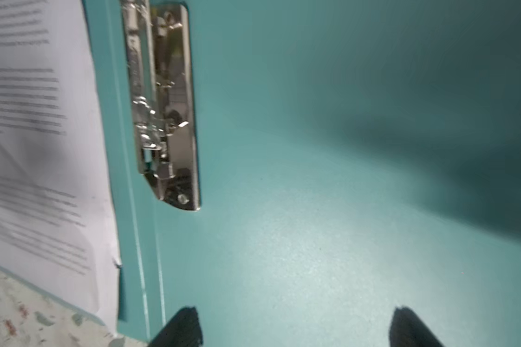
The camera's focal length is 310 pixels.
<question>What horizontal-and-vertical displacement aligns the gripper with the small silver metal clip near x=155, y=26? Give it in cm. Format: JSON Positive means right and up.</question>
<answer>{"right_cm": -6.6, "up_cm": 6.9}</answer>
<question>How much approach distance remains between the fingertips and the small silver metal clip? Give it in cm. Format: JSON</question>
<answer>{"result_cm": 10.0}</answer>
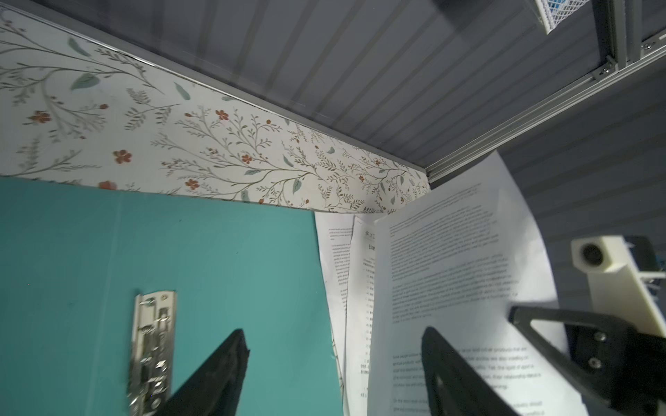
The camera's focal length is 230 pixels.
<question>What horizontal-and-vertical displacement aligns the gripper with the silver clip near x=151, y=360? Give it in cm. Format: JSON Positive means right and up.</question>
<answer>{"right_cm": -17.2, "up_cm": -13.2}</answer>
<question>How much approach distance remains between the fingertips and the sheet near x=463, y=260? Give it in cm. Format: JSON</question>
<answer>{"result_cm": 14.0}</answer>
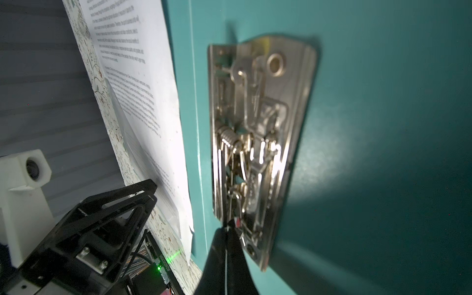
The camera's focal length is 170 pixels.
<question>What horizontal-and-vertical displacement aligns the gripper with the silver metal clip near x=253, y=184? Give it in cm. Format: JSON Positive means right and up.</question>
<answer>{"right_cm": 1.2, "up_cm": 4.1}</answer>
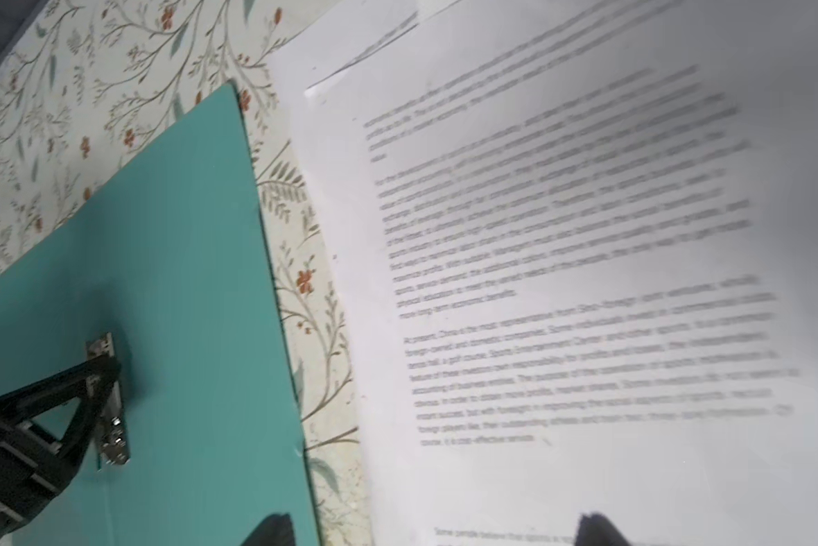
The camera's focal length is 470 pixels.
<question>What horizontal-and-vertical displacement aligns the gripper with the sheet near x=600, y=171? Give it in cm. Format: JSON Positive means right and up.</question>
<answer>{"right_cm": 6.3, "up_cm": 4.2}</answer>
